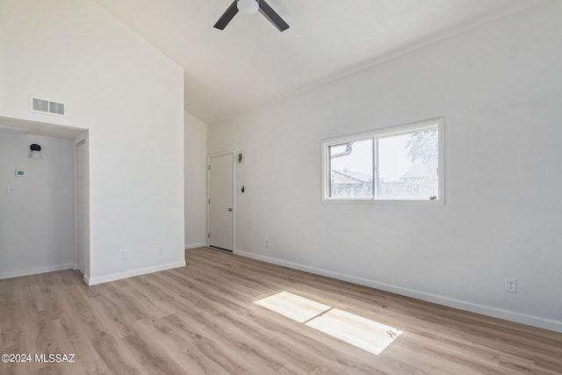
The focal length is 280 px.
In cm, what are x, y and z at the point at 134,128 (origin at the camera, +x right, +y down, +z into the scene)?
(-220, -89, 419)

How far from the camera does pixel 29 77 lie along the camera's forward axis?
11.0 feet

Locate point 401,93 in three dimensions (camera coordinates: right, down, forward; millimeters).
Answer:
(1454, -1132, 3355)

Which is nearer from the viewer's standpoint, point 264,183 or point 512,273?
point 512,273

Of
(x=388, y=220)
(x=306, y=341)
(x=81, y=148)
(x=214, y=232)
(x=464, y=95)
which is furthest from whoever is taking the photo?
(x=214, y=232)

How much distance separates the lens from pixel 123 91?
13.4ft

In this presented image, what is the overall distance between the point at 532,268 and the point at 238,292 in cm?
302

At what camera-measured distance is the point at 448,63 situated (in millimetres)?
3008

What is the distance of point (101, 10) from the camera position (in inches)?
152

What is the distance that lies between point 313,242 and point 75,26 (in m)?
4.42

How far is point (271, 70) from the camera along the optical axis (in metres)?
4.18

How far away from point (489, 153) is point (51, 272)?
19.9 feet

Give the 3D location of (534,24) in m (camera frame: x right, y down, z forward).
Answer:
(2.31, -1.49, 2.54)

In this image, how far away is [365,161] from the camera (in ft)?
12.4

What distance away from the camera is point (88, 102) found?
3781mm

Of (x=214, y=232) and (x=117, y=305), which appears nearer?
(x=117, y=305)

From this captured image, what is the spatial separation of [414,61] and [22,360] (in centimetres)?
458

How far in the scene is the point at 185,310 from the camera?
9.59 ft

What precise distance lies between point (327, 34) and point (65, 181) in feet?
14.9

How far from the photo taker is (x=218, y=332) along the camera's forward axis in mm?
2457

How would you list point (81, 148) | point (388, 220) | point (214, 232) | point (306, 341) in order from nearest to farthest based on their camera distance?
point (306, 341)
point (388, 220)
point (81, 148)
point (214, 232)

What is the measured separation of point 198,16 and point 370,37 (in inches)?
84.3

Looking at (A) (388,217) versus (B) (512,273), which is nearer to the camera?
(B) (512,273)
